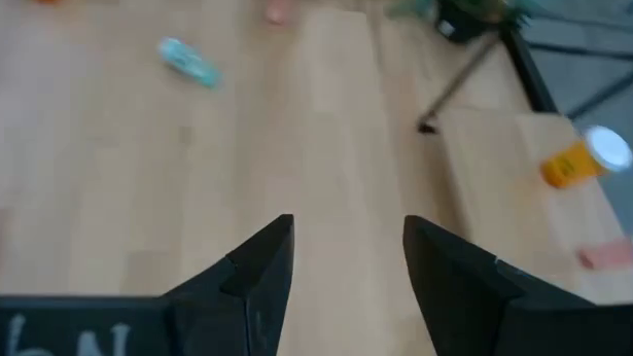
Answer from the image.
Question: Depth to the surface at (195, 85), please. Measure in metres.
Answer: 0.385 m

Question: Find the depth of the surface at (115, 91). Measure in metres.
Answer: 0.360 m

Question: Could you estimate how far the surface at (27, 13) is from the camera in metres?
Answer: 0.379 m

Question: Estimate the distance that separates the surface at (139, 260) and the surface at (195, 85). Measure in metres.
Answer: 0.202 m

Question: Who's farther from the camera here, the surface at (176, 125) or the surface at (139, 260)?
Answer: the surface at (176, 125)

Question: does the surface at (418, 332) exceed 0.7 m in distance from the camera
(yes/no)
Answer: no

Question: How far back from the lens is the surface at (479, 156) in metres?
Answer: 0.374 m

